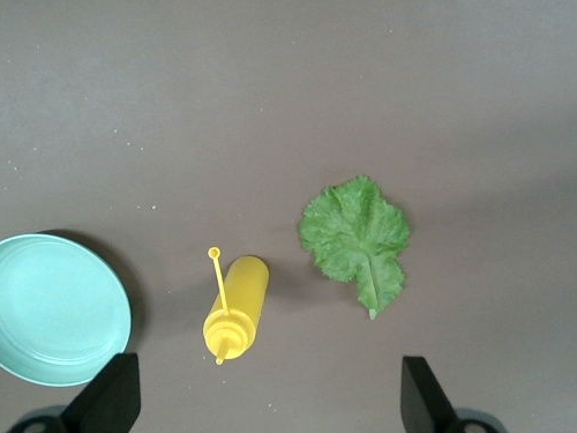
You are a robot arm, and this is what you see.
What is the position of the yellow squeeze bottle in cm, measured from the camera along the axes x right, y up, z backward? -6.5, -10.7, -39.0
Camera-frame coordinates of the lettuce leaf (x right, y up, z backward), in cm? 5.6, -3.1, -51.1
